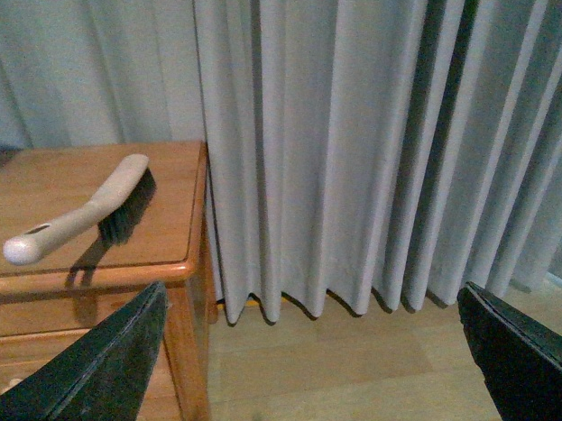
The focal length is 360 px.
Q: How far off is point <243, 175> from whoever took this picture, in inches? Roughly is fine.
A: Its depth is about 32 in.
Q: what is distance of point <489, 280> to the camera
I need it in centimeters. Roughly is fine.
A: It's 108 cm away.
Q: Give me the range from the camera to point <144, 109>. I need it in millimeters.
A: Point <144, 109> sits about 712 mm away.
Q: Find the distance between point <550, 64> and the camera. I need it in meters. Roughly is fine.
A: 0.70 m.
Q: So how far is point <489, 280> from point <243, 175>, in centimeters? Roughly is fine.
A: Roughly 82 cm.
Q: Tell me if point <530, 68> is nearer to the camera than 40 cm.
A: no
